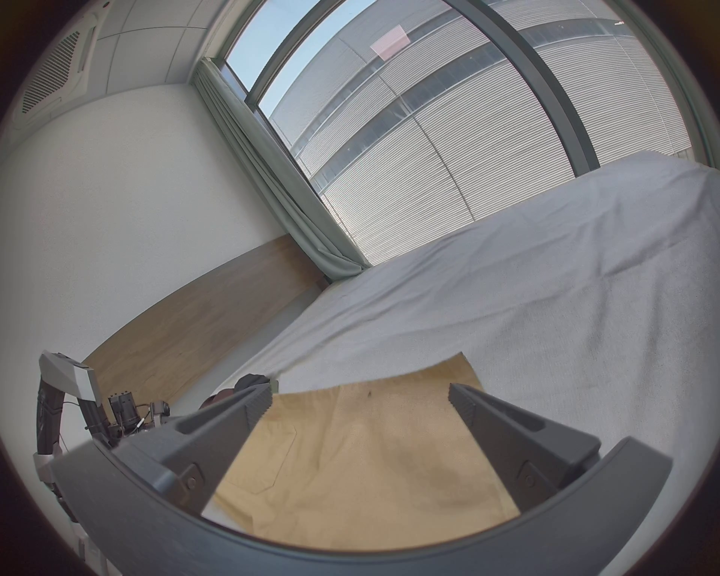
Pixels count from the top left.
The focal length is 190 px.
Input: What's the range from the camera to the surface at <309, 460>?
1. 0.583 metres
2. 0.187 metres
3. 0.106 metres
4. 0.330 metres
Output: 2
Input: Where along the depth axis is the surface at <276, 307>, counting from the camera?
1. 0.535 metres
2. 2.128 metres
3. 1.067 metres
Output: 3
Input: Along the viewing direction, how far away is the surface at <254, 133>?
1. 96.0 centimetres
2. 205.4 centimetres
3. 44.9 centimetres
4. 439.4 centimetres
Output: 1
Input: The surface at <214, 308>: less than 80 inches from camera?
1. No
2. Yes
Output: 2
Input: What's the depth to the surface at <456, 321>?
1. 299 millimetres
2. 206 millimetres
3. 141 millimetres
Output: 1
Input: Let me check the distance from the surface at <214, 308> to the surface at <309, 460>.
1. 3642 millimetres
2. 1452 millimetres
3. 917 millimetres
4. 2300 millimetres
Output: 3
